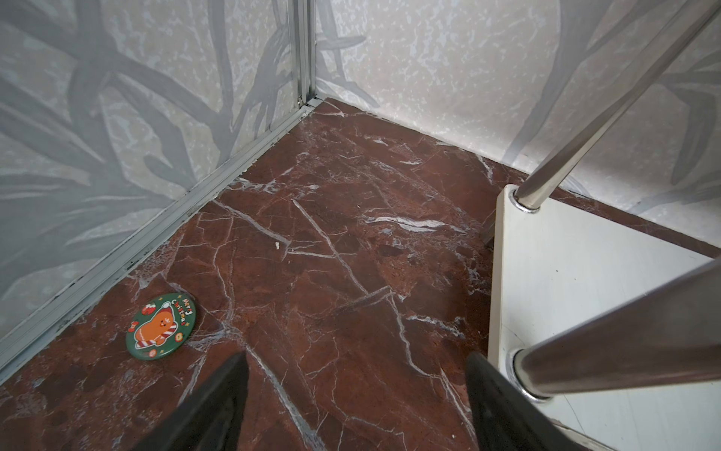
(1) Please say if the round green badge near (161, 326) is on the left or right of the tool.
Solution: Left
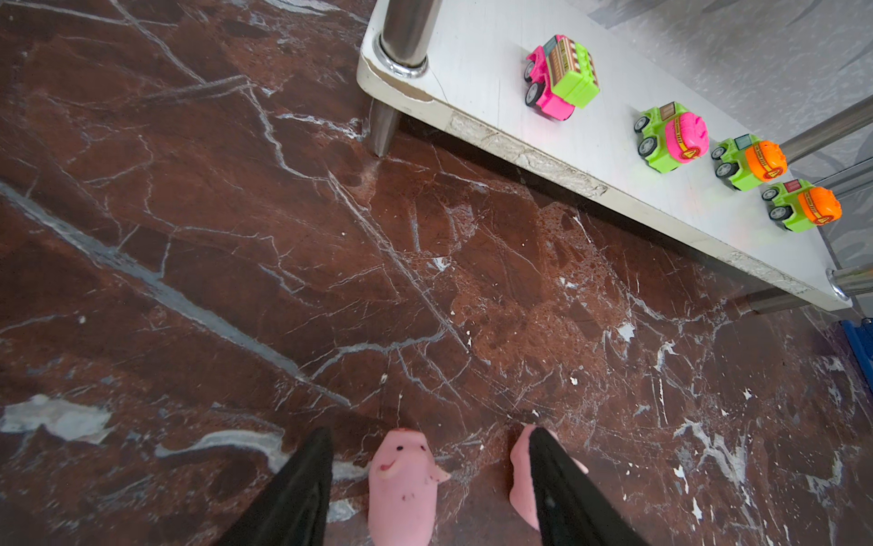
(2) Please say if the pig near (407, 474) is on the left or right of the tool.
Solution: Left
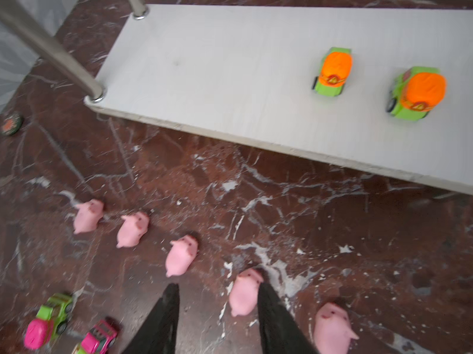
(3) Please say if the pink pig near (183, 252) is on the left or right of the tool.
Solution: Left
